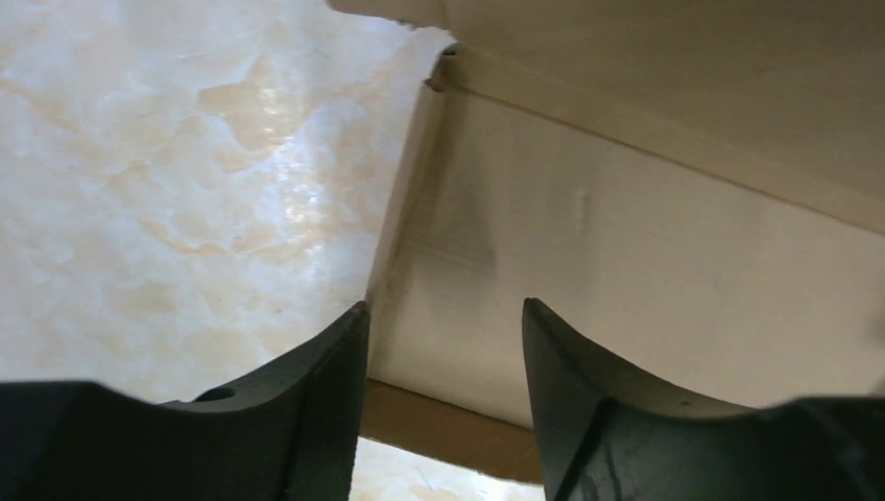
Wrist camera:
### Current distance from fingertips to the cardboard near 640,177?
approximately 8.2 centimetres

